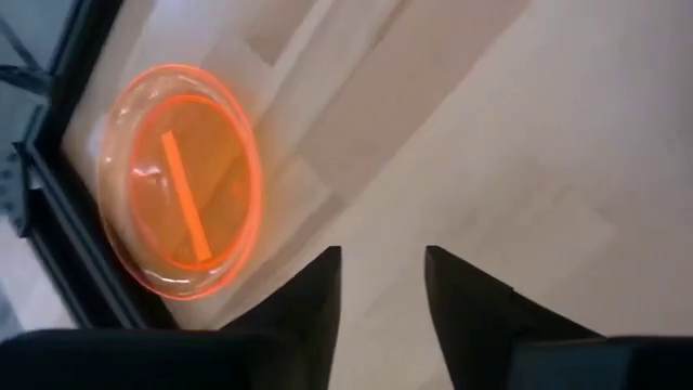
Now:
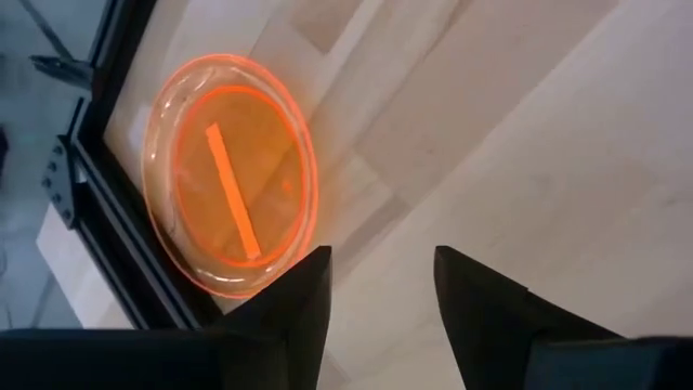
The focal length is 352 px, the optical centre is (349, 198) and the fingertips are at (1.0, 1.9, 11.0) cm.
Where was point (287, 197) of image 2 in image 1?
[236, 200]
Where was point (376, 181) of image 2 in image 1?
[316, 181]
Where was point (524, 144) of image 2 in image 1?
[443, 144]
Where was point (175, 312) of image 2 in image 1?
[123, 314]
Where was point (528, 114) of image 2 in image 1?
[447, 116]
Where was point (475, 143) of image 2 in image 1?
[402, 144]
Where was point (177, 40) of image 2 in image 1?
[135, 51]
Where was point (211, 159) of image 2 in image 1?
[166, 165]
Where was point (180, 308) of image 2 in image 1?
[127, 310]
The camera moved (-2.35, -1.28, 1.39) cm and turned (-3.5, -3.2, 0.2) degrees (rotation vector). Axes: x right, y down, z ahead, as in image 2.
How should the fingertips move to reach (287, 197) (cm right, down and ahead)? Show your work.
In image 1: (236, 200)
Lens distortion: small
Corrected for the turn = (236, 200) rotated by (3.5, 3.2, -0.2) degrees = (257, 179)
Parallax in x = 257 - 287 = -30 px
Pixels from centre = 257 - 349 = -92 px
Depth = (focal length * move right - pixels from centre * move ahead) / parallax = (352 * (-2.35) - (-92) * 1.39) / (-30) = (-827.2 - (-127.88)) / (-30) = -699.32 / (-30) = 23.3 cm
Right of the camera = (x - centre x) * depth / focal length = (287 - 349) * 23.3 / 352 = -4.1 cm
Down from the camera = (y - centre y) * depth / focal length = (197 - 198) * 23.3 / 352 = -0.1 cm
From the fingertips = (right, down, depth) - fingertips = (-4.1, -0.1, 23.3) - (1.0, 1.9, 11.0) = (-5.1, -2.0, 12.3) cm
Between the fingers? no
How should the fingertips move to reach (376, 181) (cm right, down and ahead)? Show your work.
In image 1: (316, 181)
Lens distortion: small
Corrected for the turn = (316, 181) rotated by (3.5, 3.2, -0.2) degrees = (336, 160)
Parallax in x = 336 - 376 = -40 px
Pixels from centre = 336 - 349 = -13 px
Depth = (focal length * move right - pixels from centre * move ahead) / parallax = (352 * (-2.35) - (-13) * 1.39) / (-40) = (-827.2 - (-18.07)) / (-40) = -809.13 / (-40) = 20.2 cm
Right of the camera = (x - centre x) * depth / focal length = (376 - 349) * 20.2 / 352 = 1.5 cm
Down from the camera = (y - centre y) * depth / focal length = (181 - 198) * 20.2 / 352 = -1.0 cm
From the fingertips = (right, down, depth) - fingertips = (1.5, -1.0, 20.2) - (1.0, 1.9, 11.0) = (0.5, -2.9, 9.2) cm
Between the fingers? no
